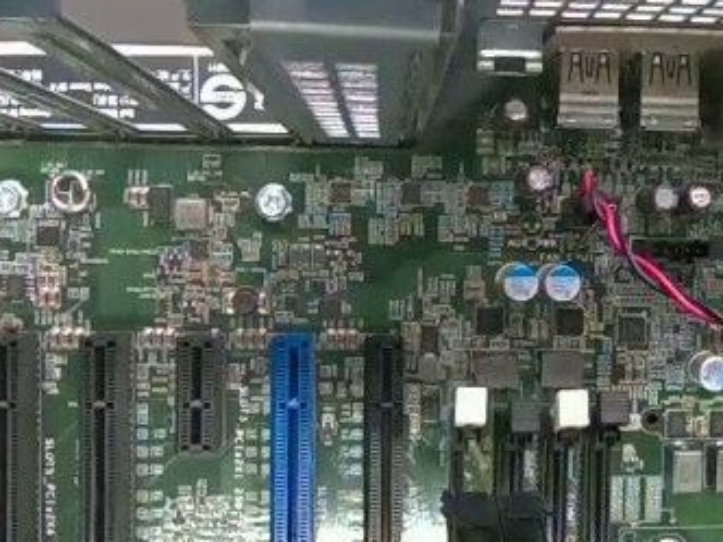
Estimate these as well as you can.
<question>how much farther is point column 501, row 305 compared to point column 238, row 75
[A] 15 cm
[B] 28 cm
[C] 8 cm</question>
<answer>[C]</answer>
<question>Estimate depth: the motherboard @ column 421, row 264.
[A] 20 cm
[B] 11 cm</question>
<answer>[A]</answer>
<question>What's the straight distance from point column 238, row 75 over to the motherboard @ column 421, row 264?
[A] 6 cm
[B] 9 cm</question>
<answer>[B]</answer>
<question>When you look at this picture and think about how far things are from the camera, which would you say is nearer, point column 5, row 514 or point column 297, row 48?
[A] point column 5, row 514
[B] point column 297, row 48</question>
<answer>[B]</answer>
<question>is point column 499, row 342 more distant from the lens than point column 632, row 42
[A] No
[B] Yes</question>
<answer>[B]</answer>
<question>how far is it point column 499, row 342 to point column 5, row 514
[A] 20 cm
[B] 35 cm
[C] 12 cm
[D] 62 cm</question>
<answer>[C]</answer>
<question>Roughly how far is point column 501, row 305 from point column 297, row 48 in the actual scene?
[A] 17 cm
[B] 11 cm
[C] 8 cm
[D] 5 cm</question>
<answer>[B]</answer>
